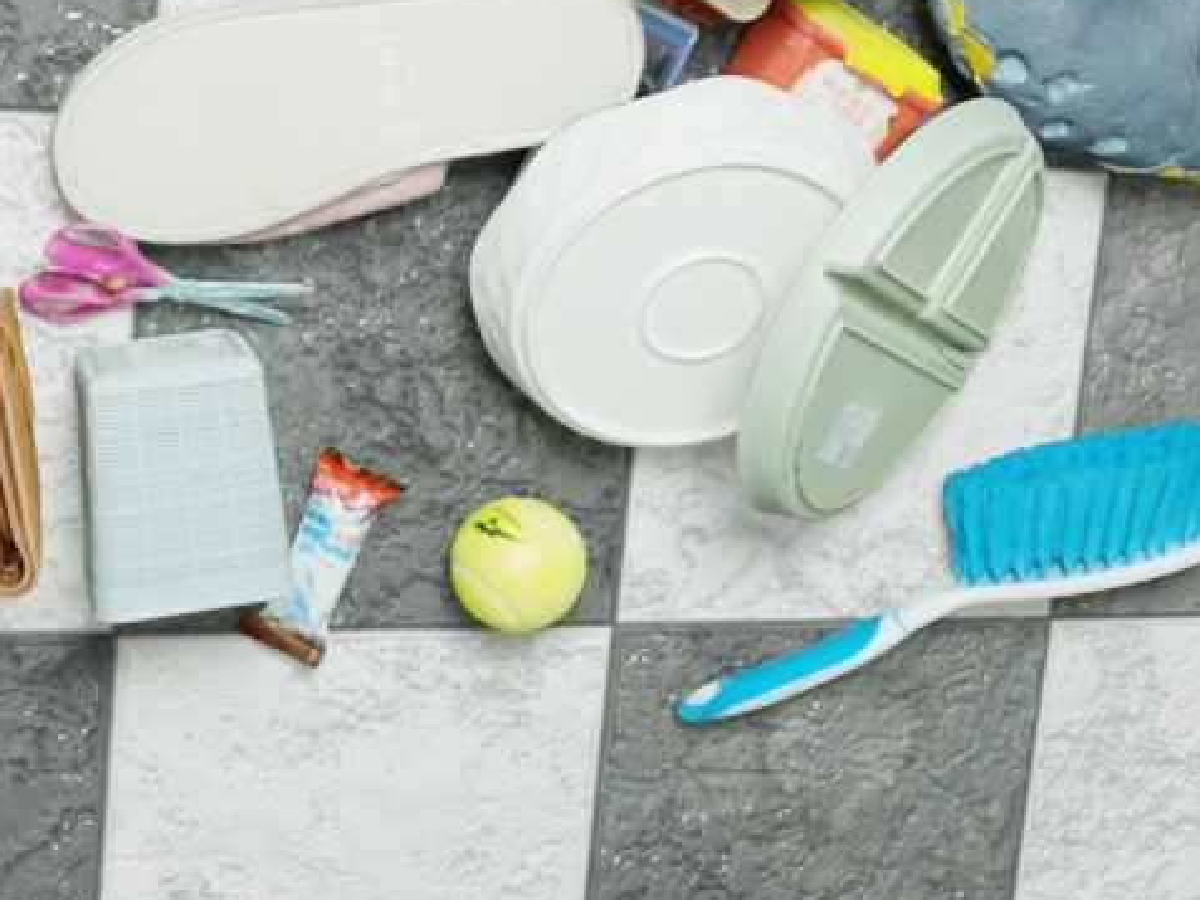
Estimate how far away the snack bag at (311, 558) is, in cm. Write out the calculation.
Opposite edges: (363, 468), (275, 650)
Physical size ≈ 9.8 cm
Apparent size = √((363 - 275)² + (650 - 468)²) = 202 px
Focal length ≈ 2310 px
Distance from the camera = focal length × physical size / apparent size = 2310 × 9.8 / 202 = 112.1 cm
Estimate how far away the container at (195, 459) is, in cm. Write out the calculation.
Opposite edges: (179, 333), (179, 617)
Physical size ≈ 12.9 cm
Apparent size = 617 - 333 = 284 px
Distance from the camera = focal length × physical size / apparent size = 2310 × 12.9 / 284 = 104.9 cm
